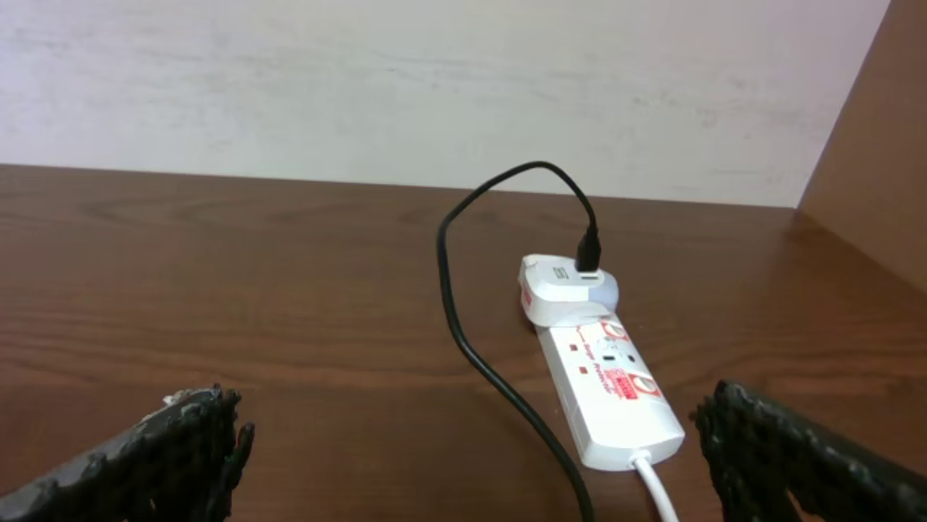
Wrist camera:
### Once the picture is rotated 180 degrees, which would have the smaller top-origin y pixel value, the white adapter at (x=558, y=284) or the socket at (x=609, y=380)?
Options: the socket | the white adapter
the socket

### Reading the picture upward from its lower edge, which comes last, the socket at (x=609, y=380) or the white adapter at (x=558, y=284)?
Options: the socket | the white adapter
the white adapter

